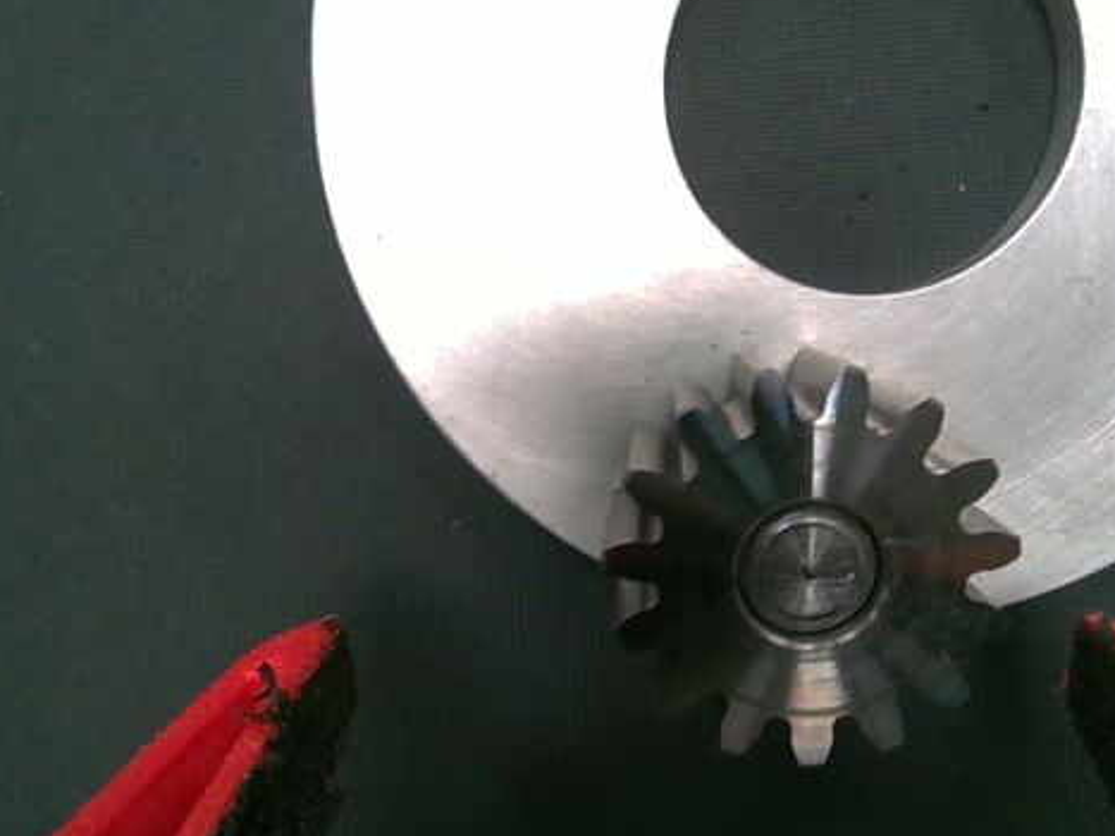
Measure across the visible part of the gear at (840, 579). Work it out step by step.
Physical span ≈ 4.1 cm
Endpoints: (619, 490), (984, 637)
Apparent span = √((984 - 619)² + (637 - 490)²) = 393 px
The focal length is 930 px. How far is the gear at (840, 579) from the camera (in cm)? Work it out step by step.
Depth = focal length · physical span / apparent span = 930 · 4.1 / 393 = 9.7 cm
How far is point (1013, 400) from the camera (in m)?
0.119
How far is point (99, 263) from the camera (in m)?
0.124
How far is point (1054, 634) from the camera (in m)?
0.131
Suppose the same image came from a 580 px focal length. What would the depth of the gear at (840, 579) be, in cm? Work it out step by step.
Depth = focal length · physical span / apparent span = 580 · 4.1 / 393 = 6.1 cm
